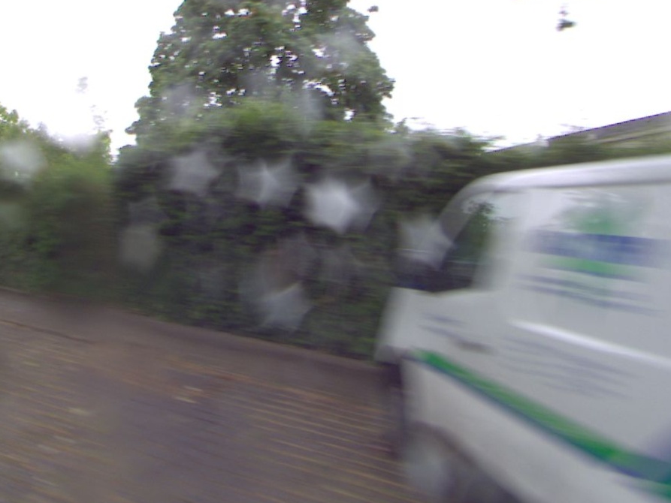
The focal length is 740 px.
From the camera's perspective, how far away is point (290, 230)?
9.43 metres

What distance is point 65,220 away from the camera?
11089 millimetres

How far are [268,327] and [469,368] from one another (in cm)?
536

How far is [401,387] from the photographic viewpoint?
5489 millimetres

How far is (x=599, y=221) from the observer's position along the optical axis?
10.4 feet

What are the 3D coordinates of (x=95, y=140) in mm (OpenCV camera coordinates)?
(-9418, -4211, 28025)

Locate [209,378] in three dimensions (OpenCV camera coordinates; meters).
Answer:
(-1.20, 1.16, 6.95)

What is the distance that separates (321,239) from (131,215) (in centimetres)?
286

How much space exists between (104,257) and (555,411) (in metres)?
8.72

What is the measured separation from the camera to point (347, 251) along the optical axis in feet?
30.4

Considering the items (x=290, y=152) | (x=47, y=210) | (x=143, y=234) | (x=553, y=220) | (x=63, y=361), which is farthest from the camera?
(x=47, y=210)

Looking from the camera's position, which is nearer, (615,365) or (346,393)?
(615,365)

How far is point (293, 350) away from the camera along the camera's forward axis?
357 inches

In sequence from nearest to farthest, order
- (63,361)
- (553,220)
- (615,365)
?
(615,365)
(553,220)
(63,361)

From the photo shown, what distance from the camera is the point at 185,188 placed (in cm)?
1013

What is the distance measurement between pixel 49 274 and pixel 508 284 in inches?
350

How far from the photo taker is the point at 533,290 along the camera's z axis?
11.8 ft

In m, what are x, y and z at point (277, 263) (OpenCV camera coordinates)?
(-0.79, 0.15, 9.86)

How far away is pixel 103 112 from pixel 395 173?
888 inches

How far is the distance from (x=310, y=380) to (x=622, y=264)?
186 inches

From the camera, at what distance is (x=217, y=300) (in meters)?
9.80

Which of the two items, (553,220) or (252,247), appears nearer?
(553,220)

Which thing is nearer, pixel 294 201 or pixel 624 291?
pixel 624 291
